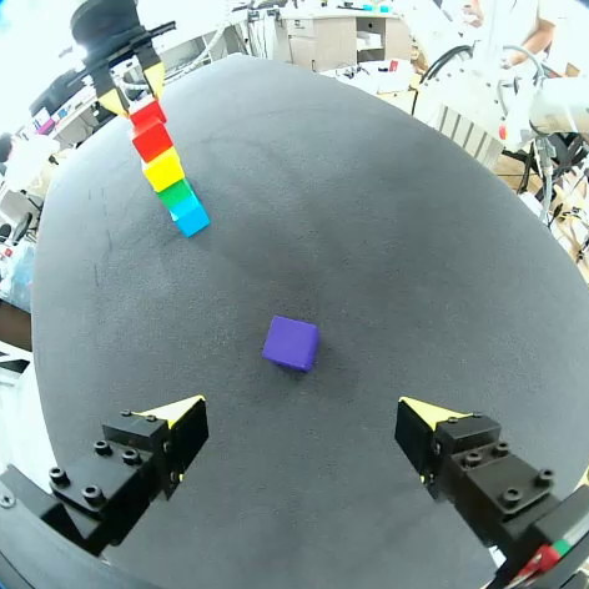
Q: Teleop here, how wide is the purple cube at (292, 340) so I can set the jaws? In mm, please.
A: It measures about 33 mm.
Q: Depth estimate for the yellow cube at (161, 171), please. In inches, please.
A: Depth: 7.3 in.
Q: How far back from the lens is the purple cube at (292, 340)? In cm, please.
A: Roughly 17.4 cm.
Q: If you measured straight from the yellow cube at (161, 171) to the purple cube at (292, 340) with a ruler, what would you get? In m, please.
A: My estimate is 0.182 m.
